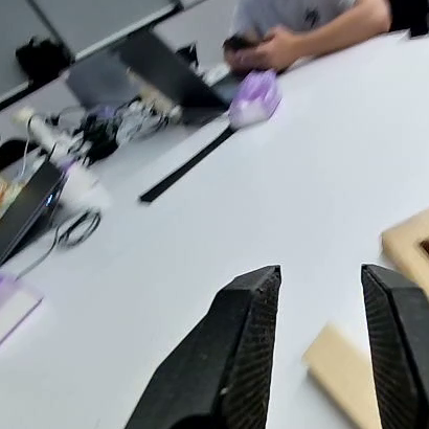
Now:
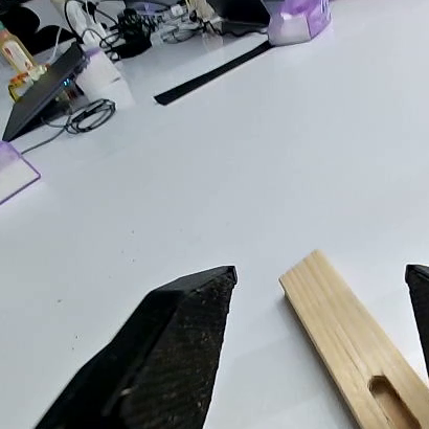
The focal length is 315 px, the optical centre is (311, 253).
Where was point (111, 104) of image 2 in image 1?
[97, 211]
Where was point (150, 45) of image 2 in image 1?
[117, 145]
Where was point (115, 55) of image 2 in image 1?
[87, 161]
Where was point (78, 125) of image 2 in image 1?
[68, 238]
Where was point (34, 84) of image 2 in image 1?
[12, 205]
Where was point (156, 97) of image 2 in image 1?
[142, 197]
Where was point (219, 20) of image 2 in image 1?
[178, 109]
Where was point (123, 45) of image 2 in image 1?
[92, 149]
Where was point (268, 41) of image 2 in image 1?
[231, 126]
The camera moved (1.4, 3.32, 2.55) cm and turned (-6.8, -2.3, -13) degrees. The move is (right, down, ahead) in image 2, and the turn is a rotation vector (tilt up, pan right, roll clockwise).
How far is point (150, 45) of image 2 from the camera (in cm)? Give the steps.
In image 1: (117, 145)
Lens distortion: small
Without the rotation = (117, 145) rotated by (6.8, 2.3, 13) degrees = (158, 63)
Parallax in y = 63 - 45 = 18 px
Pixels from centre = 63 - 253 = -190 px
Depth = (focal length · move down - pixels from centre · move ahead) / parallax = (315 · 3.32 - (-190) · 2.55) / 18 = (1045.8 - (-484.5)) / 18 = 1530.3 / 18 = 85.0 cm
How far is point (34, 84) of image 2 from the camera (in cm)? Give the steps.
In image 1: (12, 205)
Lens distortion: small
Without the rotation = (12, 205) rotated by (6.8, 2.3, 13) degrees = (47, 103)
Parallax in y = 103 - 84 = 19 px
Pixels from centre = 103 - 253 = -150 px
Depth = (focal length · move down - pixels from centre · move ahead) / parallax = (315 · 3.32 - (-150) · 2.55) / 19 = (1045.8 - (-382.5)) / 19 = 1428.3 / 19 = 75.2 cm
